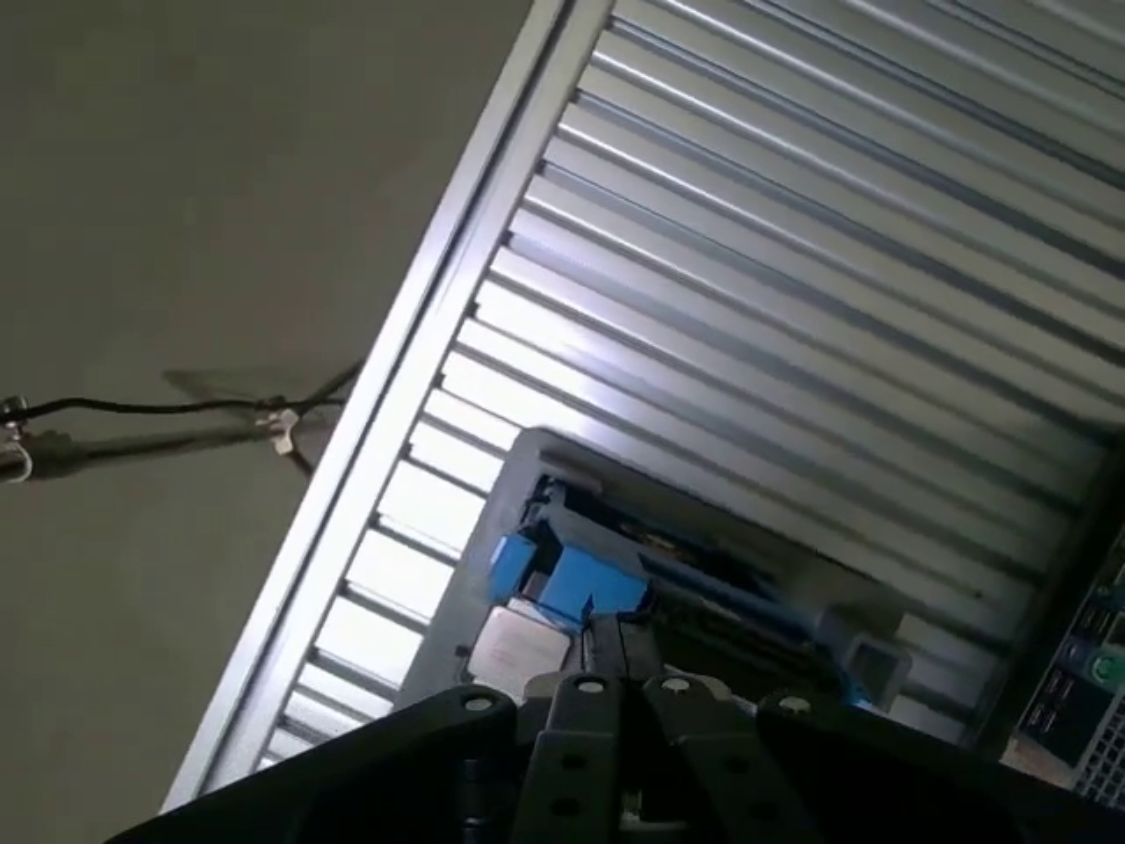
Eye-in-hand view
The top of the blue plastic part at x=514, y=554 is 157 mm above the table.
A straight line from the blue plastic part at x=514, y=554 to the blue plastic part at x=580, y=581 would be 21 mm long.
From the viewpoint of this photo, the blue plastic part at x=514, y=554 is 200 mm away.
